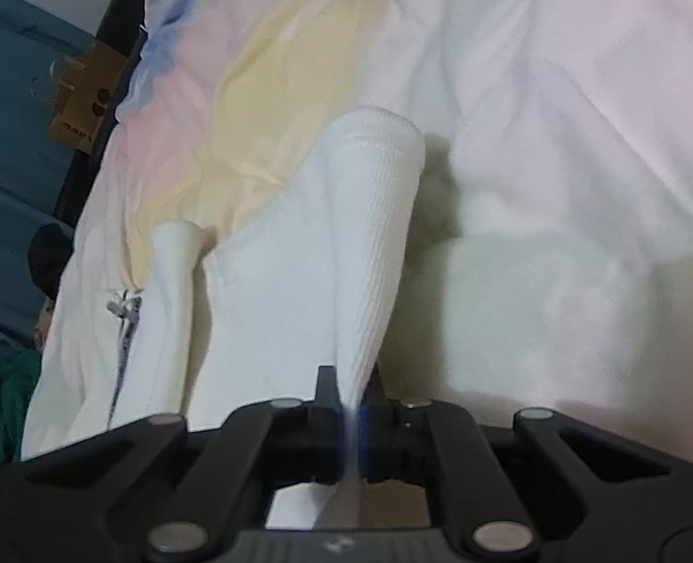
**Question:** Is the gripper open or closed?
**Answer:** The gripper is closed on a fold of white ribbed fabric.

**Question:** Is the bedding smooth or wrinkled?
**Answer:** wrinkled

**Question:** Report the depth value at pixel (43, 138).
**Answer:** 172.2 cm

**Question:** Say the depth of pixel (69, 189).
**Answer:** 170.5 cm

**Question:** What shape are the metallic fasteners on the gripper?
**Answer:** round discs

